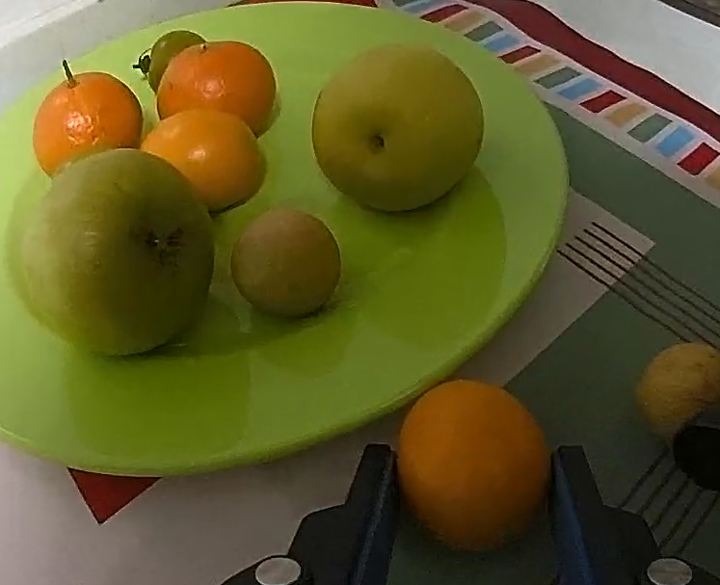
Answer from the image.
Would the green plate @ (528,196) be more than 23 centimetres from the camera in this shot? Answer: no
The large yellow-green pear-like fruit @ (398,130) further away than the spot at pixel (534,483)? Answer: yes
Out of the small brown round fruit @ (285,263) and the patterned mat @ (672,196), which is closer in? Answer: the small brown round fruit
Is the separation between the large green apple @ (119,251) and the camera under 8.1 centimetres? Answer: no
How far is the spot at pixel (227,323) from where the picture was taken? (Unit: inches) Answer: 6.1 inches
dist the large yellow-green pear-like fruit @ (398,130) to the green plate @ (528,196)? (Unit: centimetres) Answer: 4.4 centimetres
